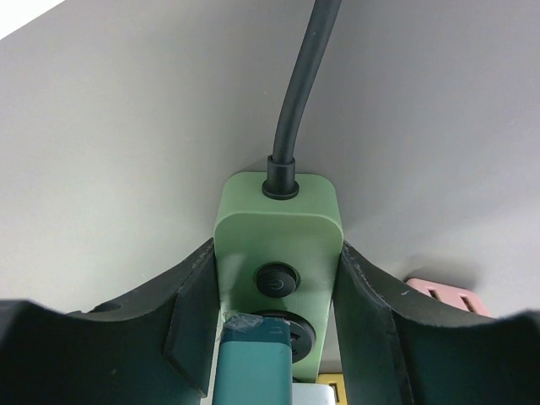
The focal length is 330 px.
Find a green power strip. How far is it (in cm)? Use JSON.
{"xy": [297, 232], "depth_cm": 11.1}
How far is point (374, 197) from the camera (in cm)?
13.8
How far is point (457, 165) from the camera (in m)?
0.131
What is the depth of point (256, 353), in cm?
11.4
